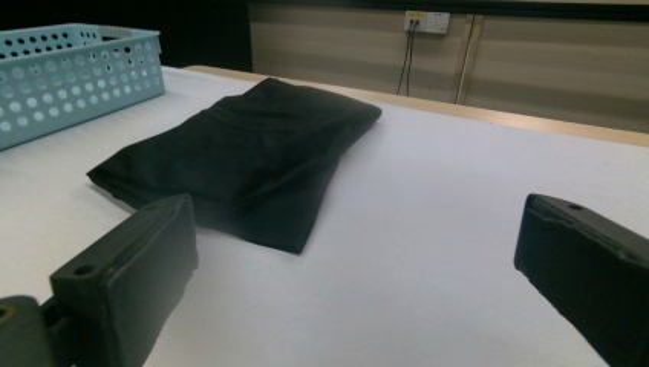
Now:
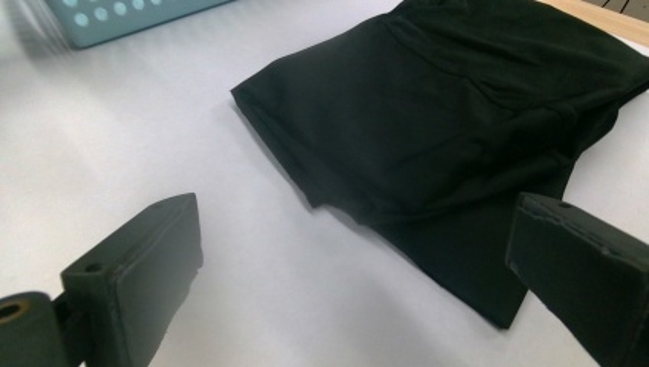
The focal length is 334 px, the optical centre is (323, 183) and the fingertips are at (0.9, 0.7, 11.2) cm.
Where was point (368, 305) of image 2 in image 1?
[208, 268]
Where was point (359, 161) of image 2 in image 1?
[190, 186]
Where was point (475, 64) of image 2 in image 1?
[268, 123]
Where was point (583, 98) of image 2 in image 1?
[323, 123]
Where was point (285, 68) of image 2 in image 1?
[132, 150]
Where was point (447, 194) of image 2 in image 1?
[252, 190]
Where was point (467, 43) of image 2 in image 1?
[263, 114]
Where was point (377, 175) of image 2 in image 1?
[201, 189]
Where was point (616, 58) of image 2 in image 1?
[345, 105]
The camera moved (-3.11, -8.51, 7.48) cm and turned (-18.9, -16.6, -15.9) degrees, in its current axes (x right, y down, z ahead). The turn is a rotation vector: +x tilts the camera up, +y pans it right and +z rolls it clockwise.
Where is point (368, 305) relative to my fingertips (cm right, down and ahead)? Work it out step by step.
Match in image 1: (208, 268)
Lens distortion: small
Corrected for the turn = (208, 268) rotated by (18.9, 16.6, 15.9) degrees = (307, 136)
Shift in y = 136 - 305 = -169 px
Pixels from centre = 136 - 183 = -47 px
Depth = (focal length * move down - pixels from centre * move ahead) / shift = (334 * (-8.51) - (-47) * 7.48) / (-169) = (-2842.34 - (-351.56)) / (-169) = -2490.78 / (-169) = 14.7 cm
Right of the camera = (x - centre x) * depth / focal length = (368 - 323) * 14.7 / 334 = 2.0 cm
Down from the camera = (y - centre y) * depth / focal length = (305 - 183) * 14.7 / 334 = 5.4 cm
Offset = (right, down, depth) - fingertips = (2.0, 5.4, 14.7) - (0.9, 0.7, 11.2) = (1.1, 4.7, 3.5) cm
Between the fingers? no
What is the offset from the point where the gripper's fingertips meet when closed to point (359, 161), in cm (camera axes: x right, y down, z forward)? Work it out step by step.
Match in image 1: (190, 186)
Lens distortion: small
Corrected for the turn = (190, 186) rotated by (18.9, 16.6, 15.9) degrees = (307, 52)
Shift in y = 52 - 161 = -109 px
Pixels from centre = 52 - 183 = -131 px
Depth = (focal length * move down - pixels from centre * move ahead) / shift = (334 * (-8.51) - (-131) * 7.48) / (-109) = (-2842.34 - (-979.88)) / (-109) = -1862.46 / (-109) = 17.1 cm
Right of the camera = (x - centre x) * depth / focal length = (359 - 323) * 17.1 / 334 = 1.8 cm
Down from the camera = (y - centre y) * depth / focal length = (161 - 183) * 17.1 / 334 = -1.1 cm
Offset = (right, down, depth) - fingertips = (1.8, -1.1, 17.1) - (0.9, 0.7, 11.2) = (0.9, -1.8, 5.9) cm
Between the fingers? no
